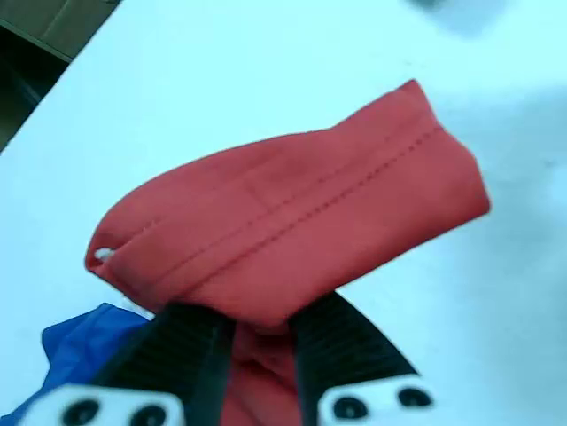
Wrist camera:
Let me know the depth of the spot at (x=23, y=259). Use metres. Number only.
0.417
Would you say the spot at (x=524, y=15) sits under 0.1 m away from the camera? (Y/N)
N
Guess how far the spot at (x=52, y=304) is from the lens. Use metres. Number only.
0.398
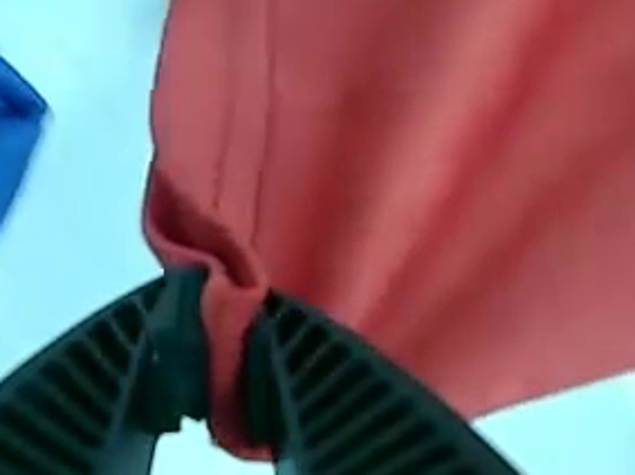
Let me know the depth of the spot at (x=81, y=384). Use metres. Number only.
0.107
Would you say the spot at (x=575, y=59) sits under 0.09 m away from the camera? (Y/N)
N
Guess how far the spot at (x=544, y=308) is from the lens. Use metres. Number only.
0.203
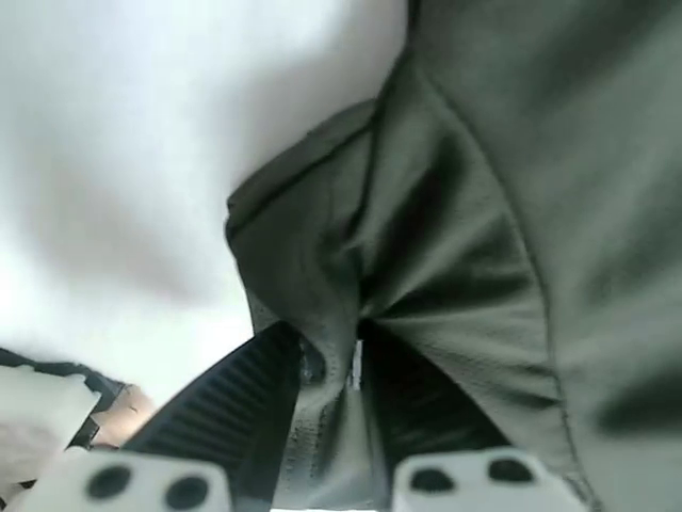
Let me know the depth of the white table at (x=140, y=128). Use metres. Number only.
0.096
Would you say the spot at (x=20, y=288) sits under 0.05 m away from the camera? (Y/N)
N
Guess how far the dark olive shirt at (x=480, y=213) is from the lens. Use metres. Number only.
0.101
